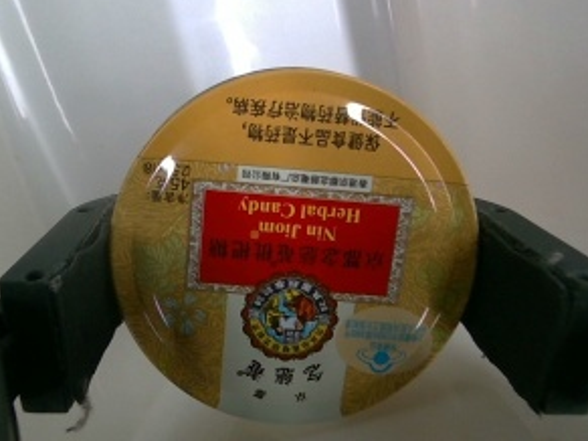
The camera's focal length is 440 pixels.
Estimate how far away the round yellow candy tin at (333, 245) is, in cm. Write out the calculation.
Actual size ≈ 6.8 cm
Endpoints: (112, 245), (475, 245)
Apparent size = 475 − 112 = 363 px
Depth = focal length × actual size ÷ apparent size = 440 × 6.8 ÷ 363 = 8.2 cm
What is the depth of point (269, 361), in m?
0.084
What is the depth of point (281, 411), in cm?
8.7
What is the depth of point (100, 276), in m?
0.079
